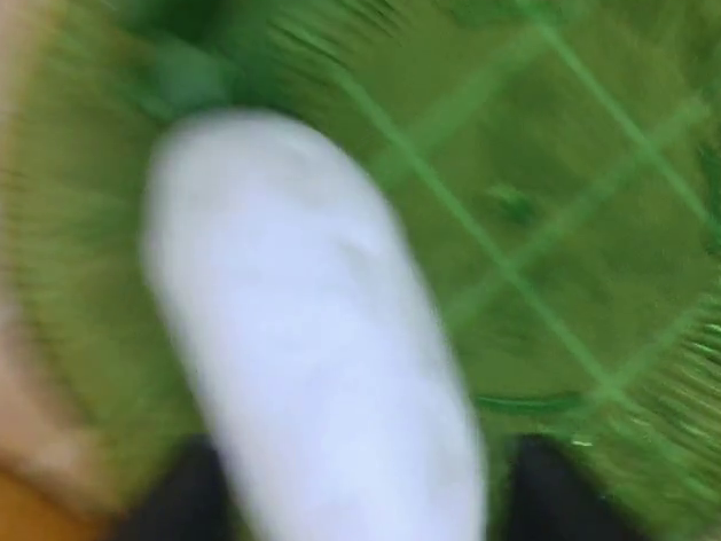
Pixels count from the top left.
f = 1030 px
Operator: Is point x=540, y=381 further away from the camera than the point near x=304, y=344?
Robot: Yes
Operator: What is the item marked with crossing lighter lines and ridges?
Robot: It is a green, ridged item that resembles a dish or container, although its exact identity is unclear.
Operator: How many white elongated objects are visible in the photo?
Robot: There is one white elongated object.
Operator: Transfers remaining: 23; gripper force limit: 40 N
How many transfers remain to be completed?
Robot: 23 transfers
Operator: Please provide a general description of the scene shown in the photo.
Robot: A blurred, white, elongated object with a rounded end lies in front of a green surface with ridges and crossing lines. Dark, out-of-focus shapes appear along the bottom edge, and pale and orange areas are visible at the left.
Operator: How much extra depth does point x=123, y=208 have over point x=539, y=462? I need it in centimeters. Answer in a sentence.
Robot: The depth offset of point x=123, y=208 relative to point x=539, y=462 is 11.8cm.
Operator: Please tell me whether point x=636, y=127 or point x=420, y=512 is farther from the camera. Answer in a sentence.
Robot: Out of point x=636, y=127 and point x=420, y=512, the one further from the camera is point x=636, y=127.
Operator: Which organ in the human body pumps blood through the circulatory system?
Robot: The heart
